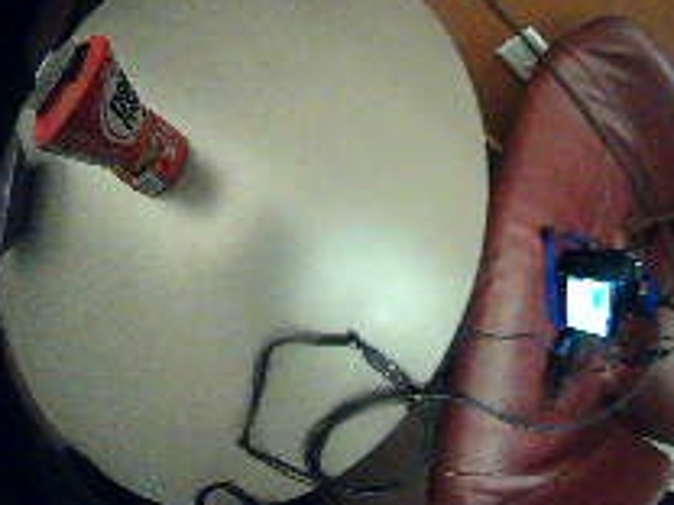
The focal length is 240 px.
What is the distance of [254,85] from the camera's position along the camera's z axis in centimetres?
22.1

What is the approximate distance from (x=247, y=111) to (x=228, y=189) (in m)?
0.079

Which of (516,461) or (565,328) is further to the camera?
(565,328)

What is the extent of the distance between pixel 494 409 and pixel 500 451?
0.230ft

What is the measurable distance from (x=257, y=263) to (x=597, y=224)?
1.665 ft

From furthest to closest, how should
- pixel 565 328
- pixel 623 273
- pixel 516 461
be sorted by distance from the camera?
1. pixel 565 328
2. pixel 516 461
3. pixel 623 273

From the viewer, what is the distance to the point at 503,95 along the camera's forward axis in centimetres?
49.9

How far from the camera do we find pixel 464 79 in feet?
0.837

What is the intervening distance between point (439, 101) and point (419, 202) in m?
0.135

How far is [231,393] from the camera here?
21.9cm

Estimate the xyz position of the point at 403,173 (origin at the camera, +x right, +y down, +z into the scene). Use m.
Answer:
(0.066, -0.084, 0.242)

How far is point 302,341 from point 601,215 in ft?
1.645

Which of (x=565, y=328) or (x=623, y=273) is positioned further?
(x=565, y=328)

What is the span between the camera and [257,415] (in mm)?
221

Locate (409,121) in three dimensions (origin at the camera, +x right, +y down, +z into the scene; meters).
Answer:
(0.074, -0.147, 0.243)

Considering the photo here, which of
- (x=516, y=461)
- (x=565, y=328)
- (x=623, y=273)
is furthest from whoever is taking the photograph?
(x=565, y=328)

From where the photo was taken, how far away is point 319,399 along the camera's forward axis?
0.758 feet

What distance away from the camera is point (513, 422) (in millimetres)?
215

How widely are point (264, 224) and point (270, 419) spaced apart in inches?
7.58

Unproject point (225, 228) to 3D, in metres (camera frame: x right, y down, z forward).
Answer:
(-0.102, -0.022, 0.220)

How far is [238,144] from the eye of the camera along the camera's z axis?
221 millimetres

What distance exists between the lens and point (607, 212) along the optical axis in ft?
0.853
